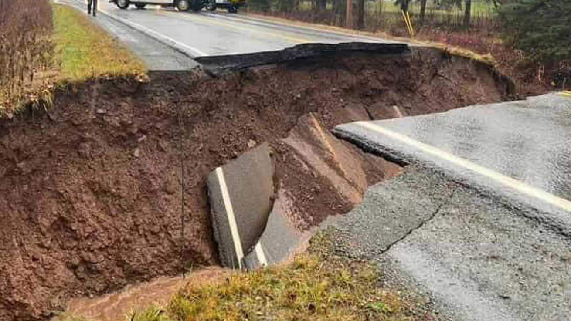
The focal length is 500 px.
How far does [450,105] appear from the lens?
1025 cm

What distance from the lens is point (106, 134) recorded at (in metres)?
6.43

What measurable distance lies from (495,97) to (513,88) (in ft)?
5.54

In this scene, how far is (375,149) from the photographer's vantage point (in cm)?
493

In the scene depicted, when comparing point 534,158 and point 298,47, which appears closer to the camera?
point 534,158

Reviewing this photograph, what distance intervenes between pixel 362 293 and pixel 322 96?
6212mm

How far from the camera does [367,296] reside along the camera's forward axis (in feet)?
9.87

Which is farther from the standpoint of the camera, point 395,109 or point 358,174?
point 395,109

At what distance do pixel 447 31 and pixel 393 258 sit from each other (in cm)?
2476

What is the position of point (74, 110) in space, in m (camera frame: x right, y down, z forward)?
(-2.73, -0.65, 6.34)

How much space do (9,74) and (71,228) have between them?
2.61 m

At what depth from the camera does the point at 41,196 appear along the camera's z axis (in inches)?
228

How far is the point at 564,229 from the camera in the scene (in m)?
3.34

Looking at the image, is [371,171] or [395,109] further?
[395,109]

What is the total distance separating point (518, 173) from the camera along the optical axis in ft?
14.0

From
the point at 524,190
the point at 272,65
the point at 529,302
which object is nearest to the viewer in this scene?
the point at 529,302

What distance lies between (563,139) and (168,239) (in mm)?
4478

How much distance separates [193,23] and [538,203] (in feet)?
48.9

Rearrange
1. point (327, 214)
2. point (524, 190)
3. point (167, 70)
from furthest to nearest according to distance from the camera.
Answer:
point (167, 70) → point (327, 214) → point (524, 190)

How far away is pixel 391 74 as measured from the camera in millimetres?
10139

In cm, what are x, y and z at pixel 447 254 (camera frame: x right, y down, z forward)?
(101, 59, 328)

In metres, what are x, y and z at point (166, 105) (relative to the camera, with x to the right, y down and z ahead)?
(-1.69, -0.78, 6.99)

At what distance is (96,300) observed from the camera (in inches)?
222
